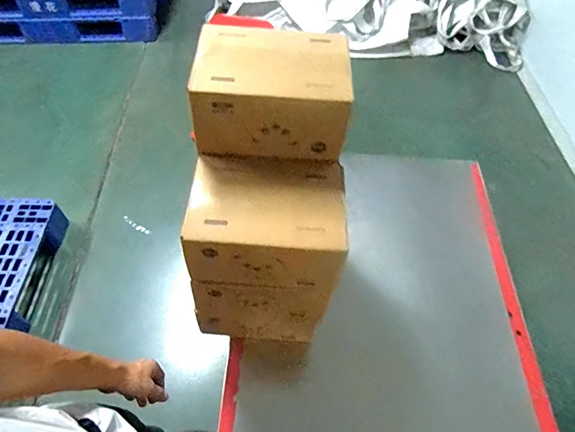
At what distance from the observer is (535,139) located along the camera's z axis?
226.3 cm

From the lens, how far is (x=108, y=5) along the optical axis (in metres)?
2.29

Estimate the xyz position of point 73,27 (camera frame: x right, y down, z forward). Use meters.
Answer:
(-1.301, -1.140, 2.398)

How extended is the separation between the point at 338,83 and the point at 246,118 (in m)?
0.13

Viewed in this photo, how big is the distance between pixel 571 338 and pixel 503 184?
924 mm

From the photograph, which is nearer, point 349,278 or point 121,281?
point 349,278

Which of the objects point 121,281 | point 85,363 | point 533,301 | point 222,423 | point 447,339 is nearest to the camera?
point 85,363

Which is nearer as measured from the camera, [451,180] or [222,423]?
[222,423]

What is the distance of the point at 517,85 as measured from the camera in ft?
7.60

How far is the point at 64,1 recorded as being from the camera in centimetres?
223.8

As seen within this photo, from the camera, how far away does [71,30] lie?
2.41 m

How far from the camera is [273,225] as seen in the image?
1.771 feet

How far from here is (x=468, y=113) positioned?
248.3cm

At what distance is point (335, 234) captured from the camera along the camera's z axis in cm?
53.5

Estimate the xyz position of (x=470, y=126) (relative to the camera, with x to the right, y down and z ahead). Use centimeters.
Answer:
(109.7, -53.6, 247.7)

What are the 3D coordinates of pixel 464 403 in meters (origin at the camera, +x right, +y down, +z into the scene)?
(0.343, 0.364, 0.788)

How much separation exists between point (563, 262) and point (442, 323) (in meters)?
1.37

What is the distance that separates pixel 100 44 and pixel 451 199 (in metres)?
2.23

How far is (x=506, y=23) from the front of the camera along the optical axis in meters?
2.27

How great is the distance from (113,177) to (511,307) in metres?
1.68

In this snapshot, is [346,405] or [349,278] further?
[349,278]

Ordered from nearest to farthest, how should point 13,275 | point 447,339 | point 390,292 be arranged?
point 447,339 < point 390,292 < point 13,275

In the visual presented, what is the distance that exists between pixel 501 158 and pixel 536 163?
172 mm
